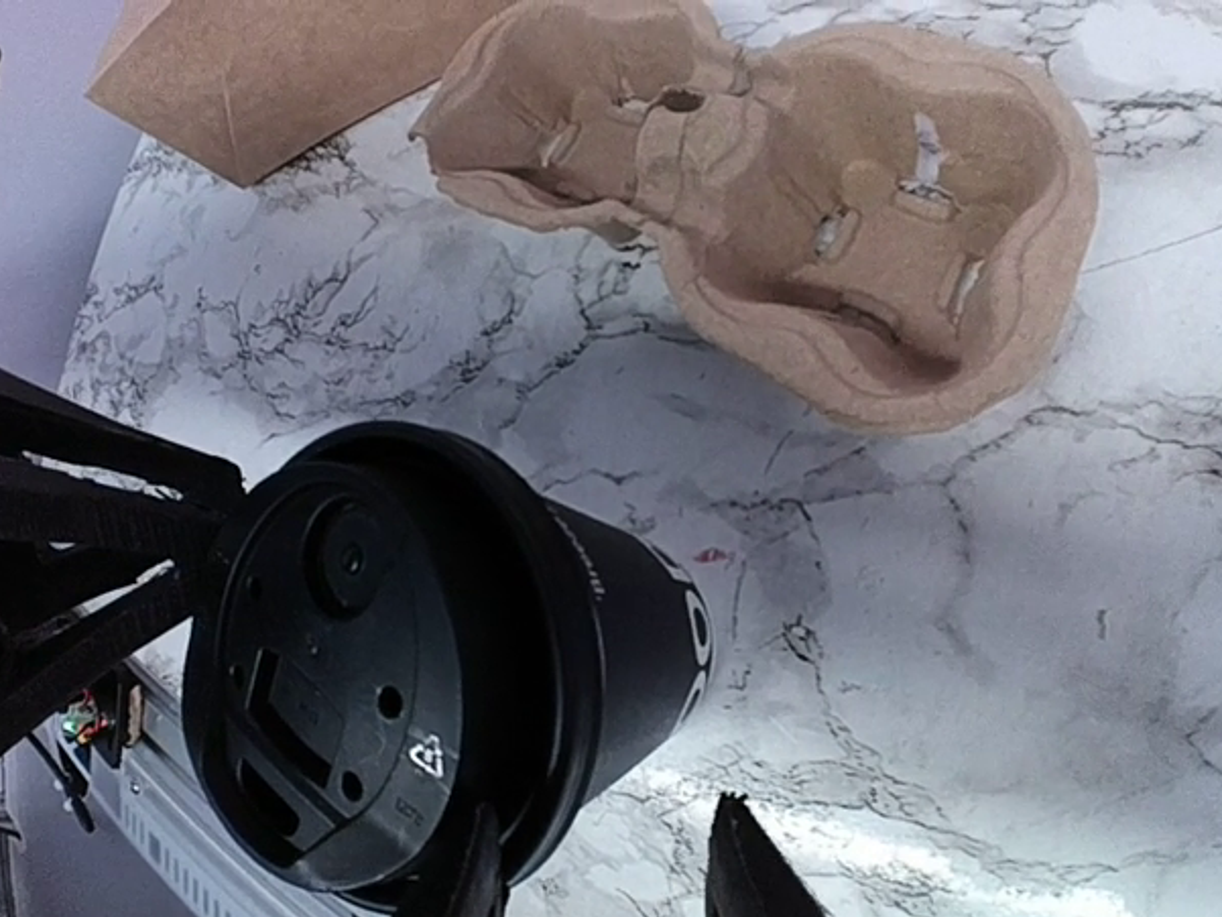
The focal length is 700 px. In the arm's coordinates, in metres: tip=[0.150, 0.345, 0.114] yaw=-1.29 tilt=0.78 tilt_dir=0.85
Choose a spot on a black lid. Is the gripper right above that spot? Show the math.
Black lid: pixel (350, 671)
Going straight down, the gripper lands at: (775, 725)
Gap right in the picture ≈ -0.033 m
Gap up in the picture ≈ 0.024 m
Picture right, in the arm's axes = (cos(yaw), sin(yaw)) = (cos(-1.29), sin(-1.29)) = (0.277, -0.961)
Picture up, in the arm's axes = (-sin(yaw), cos(yaw)) = (0.961, 0.277)
Move = gap right × picture right + gap up × picture up = -0.033 × (0.277, -0.961) + 0.024 × (0.961, 0.277) = (0.014, 0.038) m
Target = tip + move = (0.150, 0.345) + (0.014, 0.038) = (0.164, 0.383) m
Length of the move = √(0.014² + 0.038²) = 0.040 m
Lined up (within 0.02 m)? 0.040 ≥ 0.02, so no
